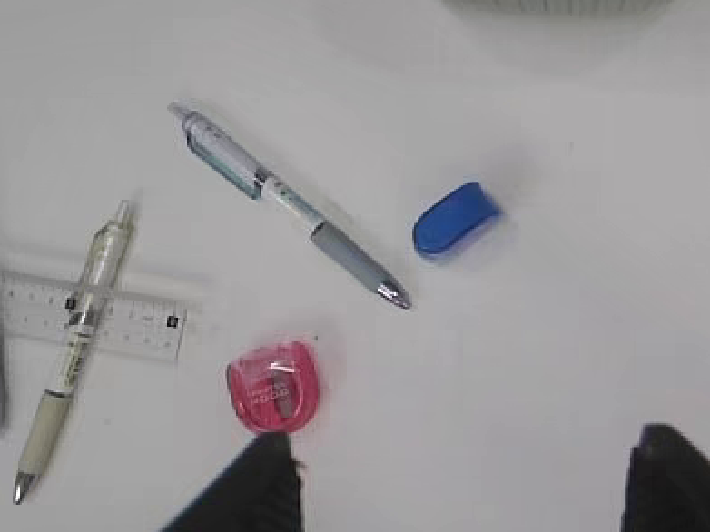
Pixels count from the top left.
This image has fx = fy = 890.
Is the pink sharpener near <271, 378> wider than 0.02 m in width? yes
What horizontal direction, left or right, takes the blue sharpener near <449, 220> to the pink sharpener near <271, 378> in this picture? left
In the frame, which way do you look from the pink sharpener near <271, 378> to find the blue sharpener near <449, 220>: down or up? up
